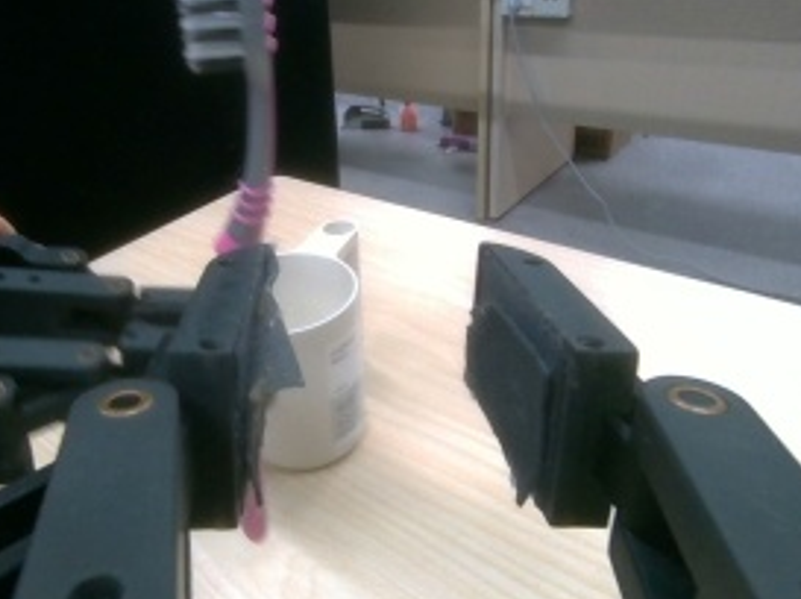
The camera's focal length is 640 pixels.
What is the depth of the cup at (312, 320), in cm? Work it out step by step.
Actual size ≈ 12.5 cm
Edge pixels: (312, 236), (312, 468)
Apparent size = 468 - 236 = 232 px
Distance from the camera = focal length * actual size / apparent size = 640 * 12.5 / 232 = 34.5 cm
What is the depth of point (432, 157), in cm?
227.4
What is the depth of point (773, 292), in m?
1.456
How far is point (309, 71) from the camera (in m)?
1.456
